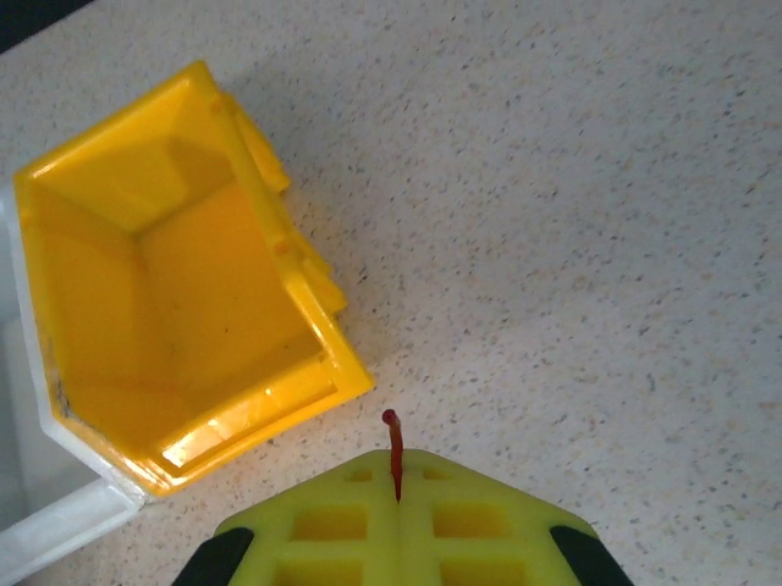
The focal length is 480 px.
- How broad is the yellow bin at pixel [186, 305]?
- 12.4 cm
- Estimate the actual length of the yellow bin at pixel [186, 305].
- 17.7 cm
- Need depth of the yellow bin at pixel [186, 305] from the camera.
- 28.7 cm
